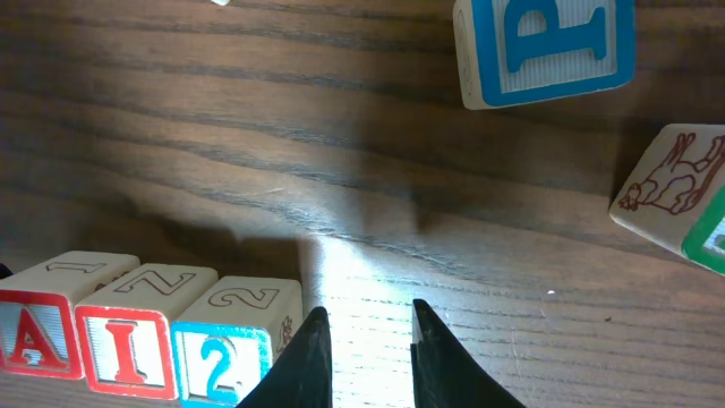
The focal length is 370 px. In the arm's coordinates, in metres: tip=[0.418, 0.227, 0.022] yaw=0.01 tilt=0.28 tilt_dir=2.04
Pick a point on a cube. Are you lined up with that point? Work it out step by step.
Cube: pixel (41, 292)
Spot straight below the gripper: (370, 290)
Error right in the image ≈ -0.093 m
Error up in the image ≈ 0.006 m
Image right, in the arm's axes = (cos(yaw), sin(yaw)) = (cos(0.01), sin(0.01)) = (1.000, 0.010)
Image up, in the arm's axes = (-sin(yaw), cos(yaw)) = (-0.010, 1.000)
Move = error right * image right + error up * image up = -0.093 * (1.000, 0.010) + 0.006 * (-0.010, 1.000) = (-0.093, 0.005) m
Target = tip + move = (0.418, 0.227) + (-0.093, 0.005) = (0.325, 0.232) m
Length of the move = sqrt((-0.093)^2 + 0.005^2) = 0.093 m
Lined up (within 0.02 m)? 0.093 >= 0.02, so no
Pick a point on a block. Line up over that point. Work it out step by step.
Block: pixel (127, 315)
Spot straight below the gripper: (370, 290)
Error right in the image ≈ -0.066 m
Error up in the image ≈ 0.001 m
Image right, in the arm's axes = (cos(yaw), sin(yaw)) = (cos(0.01), sin(0.01)) = (1.000, 0.010)
Image up, in the arm's axes = (-sin(yaw), cos(yaw)) = (-0.010, 1.000)
Move = error right * image right + error up * image up = -0.066 * (1.000, 0.010) + 0.001 * (-0.010, 1.000) = (-0.066, 0.000) m
Target = tip + move = (0.418, 0.227) + (-0.066, 0.000) = (0.352, 0.227) m
Length of the move = sqrt((-0.066)^2 + 0.000^2) = 0.066 m
Lined up already (within 0.02 m)? 0.066 >= 0.02, so no
